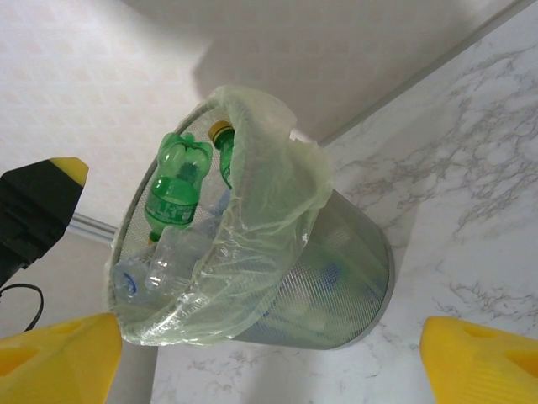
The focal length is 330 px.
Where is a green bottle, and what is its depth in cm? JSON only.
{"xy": [183, 159], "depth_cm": 36.1}
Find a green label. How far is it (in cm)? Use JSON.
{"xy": [163, 210], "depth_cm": 28.9}
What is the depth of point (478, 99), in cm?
44.8
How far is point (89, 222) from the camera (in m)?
0.885
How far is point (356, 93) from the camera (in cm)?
59.8
